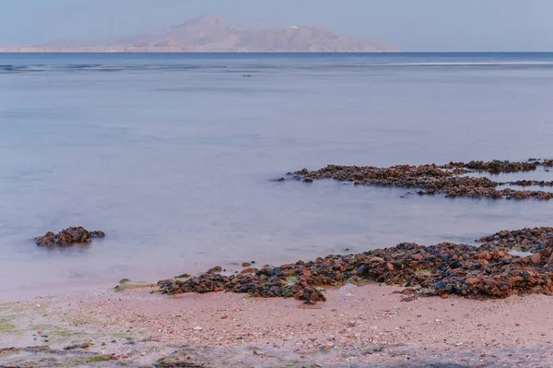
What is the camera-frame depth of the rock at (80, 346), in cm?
845.3
